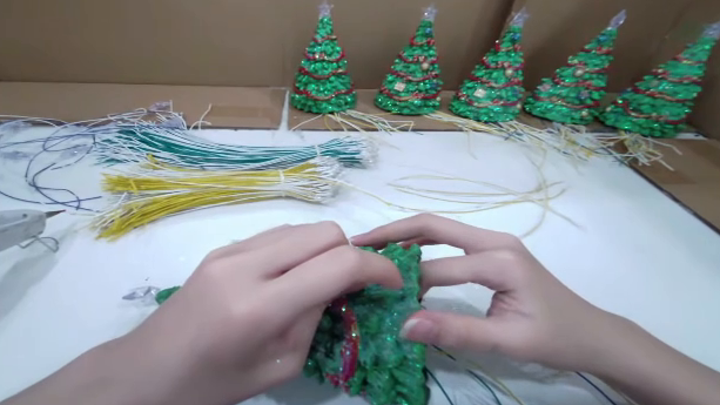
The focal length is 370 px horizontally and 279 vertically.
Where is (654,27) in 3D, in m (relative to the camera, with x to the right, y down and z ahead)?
(0.491, -0.386, 0.586)

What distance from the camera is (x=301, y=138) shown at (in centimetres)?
46.3

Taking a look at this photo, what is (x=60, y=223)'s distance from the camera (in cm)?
31.3

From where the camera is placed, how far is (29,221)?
26.0cm

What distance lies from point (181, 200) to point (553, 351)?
0.292m

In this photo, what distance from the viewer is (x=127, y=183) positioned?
0.306 meters

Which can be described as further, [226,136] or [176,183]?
[226,136]

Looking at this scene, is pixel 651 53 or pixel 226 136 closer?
pixel 226 136

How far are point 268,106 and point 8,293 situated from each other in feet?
1.288

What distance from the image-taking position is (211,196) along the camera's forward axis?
1.098ft

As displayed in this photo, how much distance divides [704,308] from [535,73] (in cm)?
50.1

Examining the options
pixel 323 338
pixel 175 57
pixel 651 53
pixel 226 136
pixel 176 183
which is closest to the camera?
pixel 323 338

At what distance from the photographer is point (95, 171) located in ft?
1.212

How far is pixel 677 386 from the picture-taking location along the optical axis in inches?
8.50

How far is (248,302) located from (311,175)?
8.89 inches

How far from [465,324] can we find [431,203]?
0.217 meters

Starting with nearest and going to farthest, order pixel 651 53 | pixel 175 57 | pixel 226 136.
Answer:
pixel 226 136
pixel 175 57
pixel 651 53

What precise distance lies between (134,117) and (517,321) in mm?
495

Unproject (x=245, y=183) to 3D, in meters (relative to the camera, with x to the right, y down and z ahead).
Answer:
(-0.108, -0.025, 0.342)

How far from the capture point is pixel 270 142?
0.447 meters

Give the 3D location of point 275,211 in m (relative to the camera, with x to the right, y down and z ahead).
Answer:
(-0.081, 0.010, 0.356)

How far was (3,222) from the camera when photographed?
23.9 centimetres
